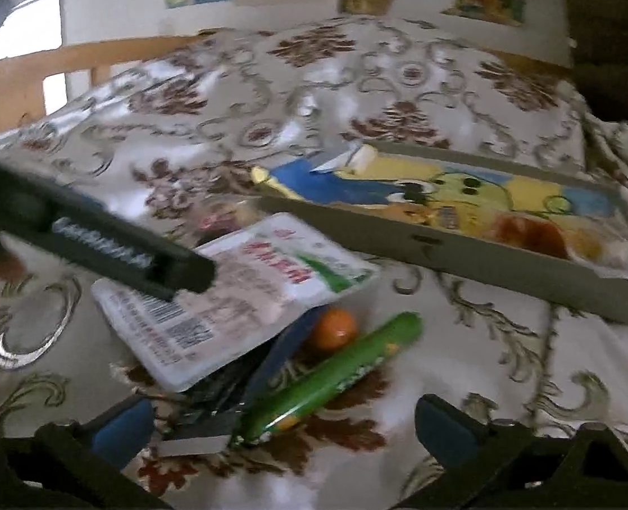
How far away does the green stick located at (328,373) sit from the point where this was shot?
A) 44.0 centimeters B) 9.7 centimeters C) 20.7 centimeters
C) 20.7 centimeters

Distance of the point at (116,432) from the lens?
A) 9.1 centimeters B) 5.1 centimeters C) 16.3 centimeters D) 2.9 centimeters
A) 9.1 centimeters

Is the point at (604,128) nearer to the camera than the point at (463,396), or the other way round?
A) the point at (604,128) B) the point at (463,396)
B) the point at (463,396)

Need depth of the point at (13,307) from the camera.
A) 12.0 centimeters B) 19.6 centimeters C) 32.1 centimeters
B) 19.6 centimeters

From where the camera is, is the point at (33,400) the more distant one compared to the point at (555,256)?
A) No B) Yes
A) No

